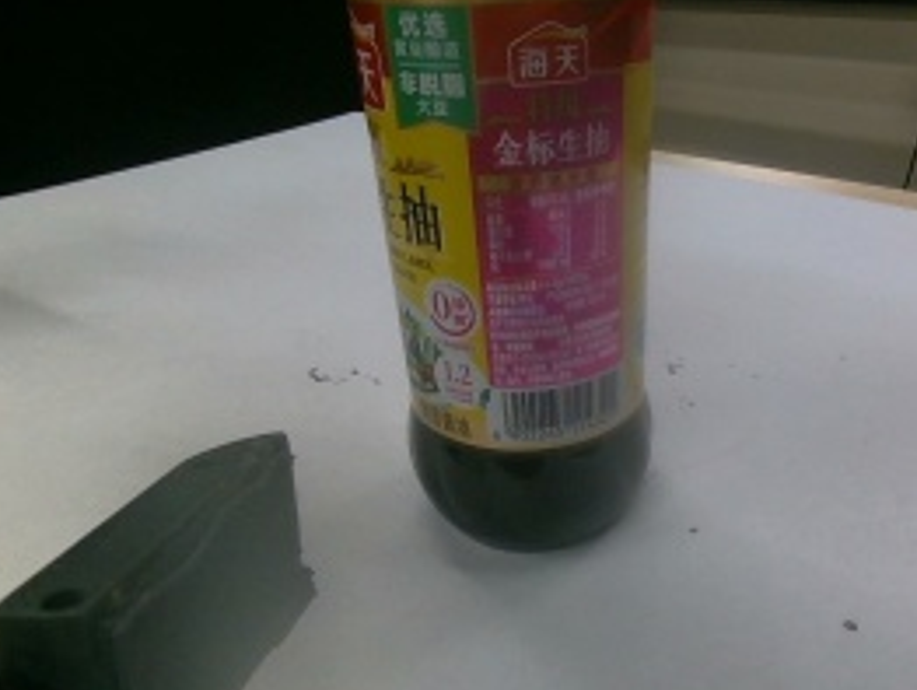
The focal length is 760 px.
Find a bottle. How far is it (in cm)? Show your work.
Position in the image: (523, 271)
Opposite edges: (393, 271), (645, 271)
Size in the image = 645 − 393 = 252 px
True size ≈ 5.5 cm
Depth = focal length × true size / size in the image = 760 × 5.5 / 252 = 16.6 cm
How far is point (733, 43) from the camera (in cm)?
148.6
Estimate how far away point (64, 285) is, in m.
0.36
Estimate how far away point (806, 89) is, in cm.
145.0
